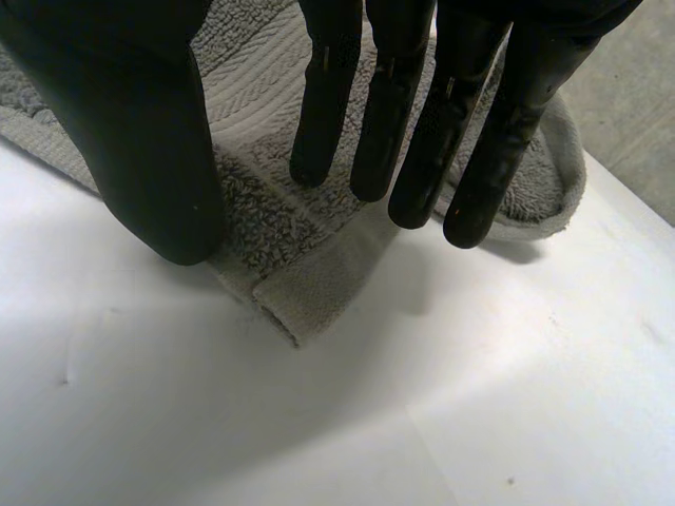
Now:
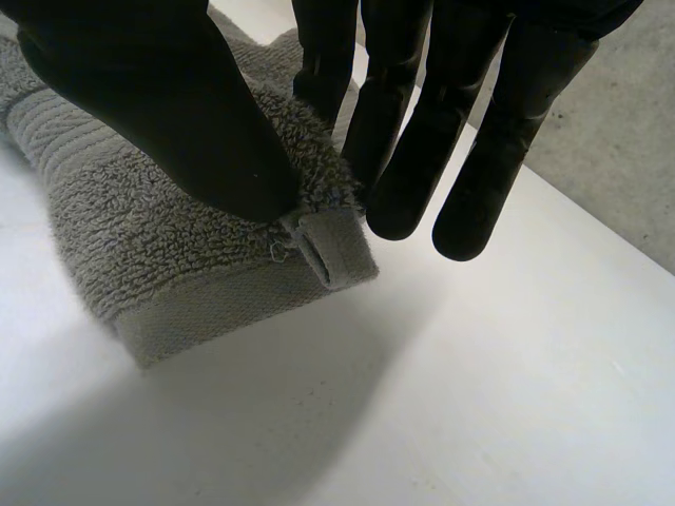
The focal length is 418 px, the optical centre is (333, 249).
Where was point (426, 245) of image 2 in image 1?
[639, 403]
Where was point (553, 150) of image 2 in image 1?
out of view
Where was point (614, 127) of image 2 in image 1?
out of view
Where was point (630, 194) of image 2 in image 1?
out of view
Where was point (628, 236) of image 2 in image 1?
out of view
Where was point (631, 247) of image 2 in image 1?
out of view
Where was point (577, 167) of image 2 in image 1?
out of view
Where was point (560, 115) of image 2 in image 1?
out of view
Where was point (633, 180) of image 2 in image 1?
out of view
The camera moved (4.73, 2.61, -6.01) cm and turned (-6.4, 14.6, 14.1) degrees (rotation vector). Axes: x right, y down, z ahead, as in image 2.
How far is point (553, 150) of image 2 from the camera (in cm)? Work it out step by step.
Match in image 1: out of view, so can't triangulate
Depth by eye: about 57.8 cm
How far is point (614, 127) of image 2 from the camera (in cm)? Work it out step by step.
Match in image 1: out of view, so can't triangulate
Depth by eye: about 53.2 cm
